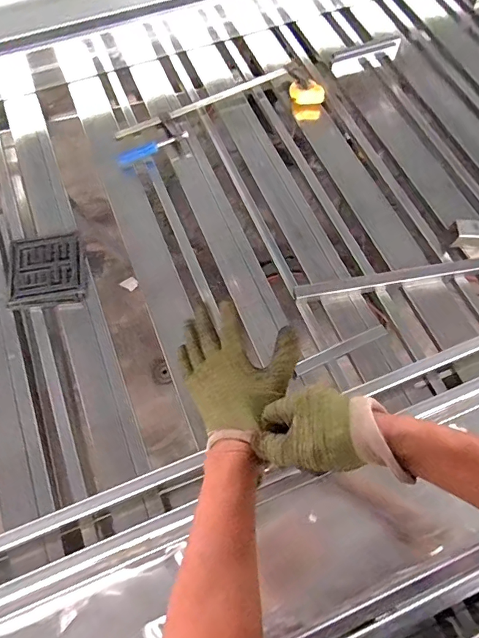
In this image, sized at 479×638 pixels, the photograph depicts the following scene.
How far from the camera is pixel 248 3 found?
1286 millimetres

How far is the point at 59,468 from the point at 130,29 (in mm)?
1166

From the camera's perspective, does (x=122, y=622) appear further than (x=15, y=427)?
No

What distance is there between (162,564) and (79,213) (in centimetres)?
129.8

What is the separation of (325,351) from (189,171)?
525 millimetres

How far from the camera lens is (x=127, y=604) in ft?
1.90

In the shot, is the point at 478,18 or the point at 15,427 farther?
the point at 478,18

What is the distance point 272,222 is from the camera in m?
0.94

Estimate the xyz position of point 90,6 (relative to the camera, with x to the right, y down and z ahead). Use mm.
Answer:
(-529, -1113, 1557)

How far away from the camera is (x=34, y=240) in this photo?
91.8 cm

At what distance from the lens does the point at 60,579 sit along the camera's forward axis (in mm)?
587

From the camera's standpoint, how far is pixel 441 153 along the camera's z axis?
1.01 meters

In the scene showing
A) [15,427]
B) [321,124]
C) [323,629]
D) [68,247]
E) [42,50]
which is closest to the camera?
[323,629]

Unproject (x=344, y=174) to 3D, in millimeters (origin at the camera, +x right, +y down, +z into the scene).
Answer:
(238, -327, 993)

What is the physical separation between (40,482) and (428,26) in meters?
1.51

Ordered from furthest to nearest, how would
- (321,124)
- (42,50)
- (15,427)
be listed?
(42,50), (321,124), (15,427)

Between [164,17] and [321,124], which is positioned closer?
[321,124]

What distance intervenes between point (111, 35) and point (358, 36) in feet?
2.23

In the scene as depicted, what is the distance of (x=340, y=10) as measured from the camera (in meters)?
1.28

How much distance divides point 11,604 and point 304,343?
59.2 centimetres

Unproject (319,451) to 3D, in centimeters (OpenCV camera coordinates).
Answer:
(7.7, 12.8, 42.2)

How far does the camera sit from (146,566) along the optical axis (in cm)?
59.5

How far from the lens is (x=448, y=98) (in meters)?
1.15
